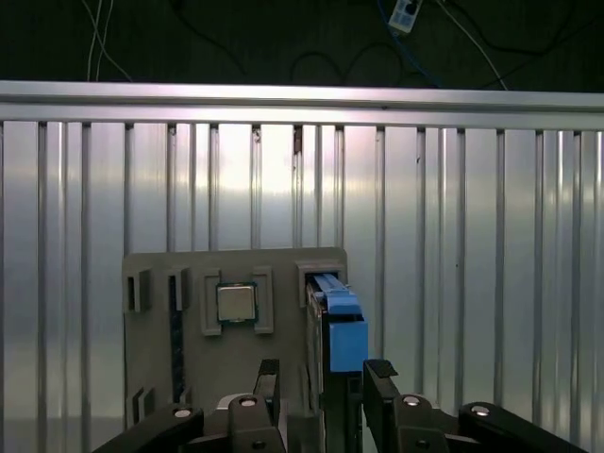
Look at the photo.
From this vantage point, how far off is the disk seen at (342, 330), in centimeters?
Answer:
Estimated at 19.9 cm.
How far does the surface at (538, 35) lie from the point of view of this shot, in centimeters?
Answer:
I'd say 122.5 cm.
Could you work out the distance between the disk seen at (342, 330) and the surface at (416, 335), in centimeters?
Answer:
Approximately 19.5 cm.
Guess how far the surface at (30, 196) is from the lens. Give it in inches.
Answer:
13.7 in.
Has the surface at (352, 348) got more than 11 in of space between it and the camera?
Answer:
No.
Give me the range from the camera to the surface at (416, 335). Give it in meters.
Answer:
Estimated at 0.365 m.
